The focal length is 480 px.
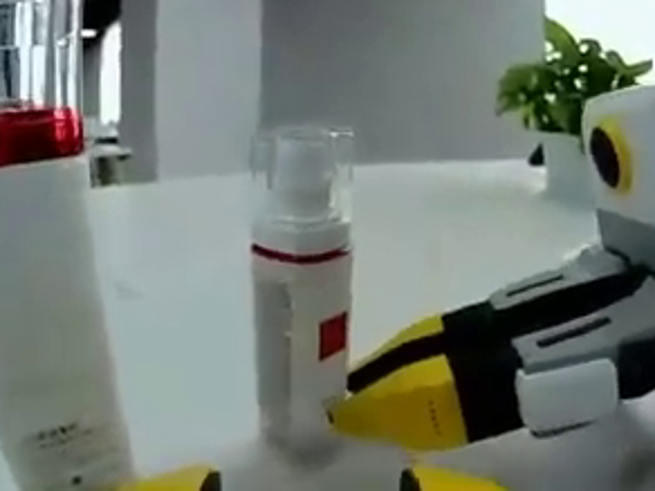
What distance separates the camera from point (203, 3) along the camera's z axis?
244.1 centimetres

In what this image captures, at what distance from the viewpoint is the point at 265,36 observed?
3.765 metres

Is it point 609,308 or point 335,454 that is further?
point 335,454

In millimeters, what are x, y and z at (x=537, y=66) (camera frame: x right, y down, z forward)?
(439, -371, 871)

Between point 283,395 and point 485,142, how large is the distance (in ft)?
8.444

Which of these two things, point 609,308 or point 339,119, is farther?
point 339,119

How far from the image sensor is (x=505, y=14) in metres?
2.235

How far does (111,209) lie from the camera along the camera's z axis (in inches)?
24.46

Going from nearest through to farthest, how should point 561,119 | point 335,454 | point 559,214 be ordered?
point 335,454 → point 559,214 → point 561,119

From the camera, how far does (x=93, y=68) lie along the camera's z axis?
4454 millimetres

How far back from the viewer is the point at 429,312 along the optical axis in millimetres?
310

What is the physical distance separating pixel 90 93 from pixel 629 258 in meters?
5.279

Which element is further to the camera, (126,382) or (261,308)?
(126,382)

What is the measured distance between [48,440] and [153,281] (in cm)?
26.3

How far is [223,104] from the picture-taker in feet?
8.795

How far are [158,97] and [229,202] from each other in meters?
2.066

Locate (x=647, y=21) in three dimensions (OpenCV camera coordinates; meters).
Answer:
(1.528, -1.059, 1.694)

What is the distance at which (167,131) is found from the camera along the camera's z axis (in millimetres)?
2496

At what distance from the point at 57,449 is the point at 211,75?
2.769 meters

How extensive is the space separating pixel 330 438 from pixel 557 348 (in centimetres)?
9.2

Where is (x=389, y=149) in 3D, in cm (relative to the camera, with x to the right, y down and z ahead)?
(40.3, -62.3, 302.9)

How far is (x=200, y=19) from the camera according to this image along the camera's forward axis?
2463 millimetres

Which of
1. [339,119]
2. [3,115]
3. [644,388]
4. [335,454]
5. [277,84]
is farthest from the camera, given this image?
[277,84]
